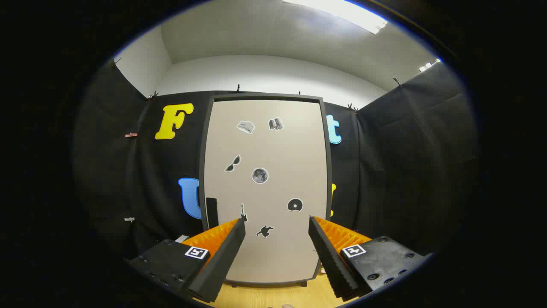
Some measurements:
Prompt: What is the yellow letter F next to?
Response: The yellow letter F is next to the dark-framed beige board, on its left side.

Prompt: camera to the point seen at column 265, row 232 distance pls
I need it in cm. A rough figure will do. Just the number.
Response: 33

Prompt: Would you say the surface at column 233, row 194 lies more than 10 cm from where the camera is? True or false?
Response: True

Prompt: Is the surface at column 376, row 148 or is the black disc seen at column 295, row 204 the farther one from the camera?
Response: surface at column 376, row 148

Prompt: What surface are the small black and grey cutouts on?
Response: They are on a flat beige panel with a dark frame.

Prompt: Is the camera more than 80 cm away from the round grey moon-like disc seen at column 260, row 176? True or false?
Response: False

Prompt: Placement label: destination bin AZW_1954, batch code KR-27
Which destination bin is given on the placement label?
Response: AZW_1954

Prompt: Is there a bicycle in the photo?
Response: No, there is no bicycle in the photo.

